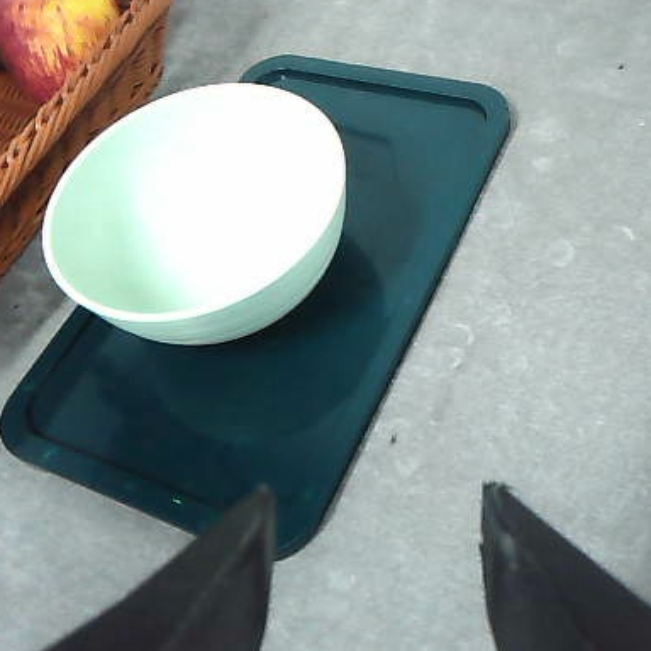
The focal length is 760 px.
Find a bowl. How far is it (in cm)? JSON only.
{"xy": [195, 219], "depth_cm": 37.1}
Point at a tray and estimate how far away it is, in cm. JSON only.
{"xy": [173, 431], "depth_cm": 33.5}
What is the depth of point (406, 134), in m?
0.405
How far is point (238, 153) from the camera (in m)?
0.363
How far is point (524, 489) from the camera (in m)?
0.297
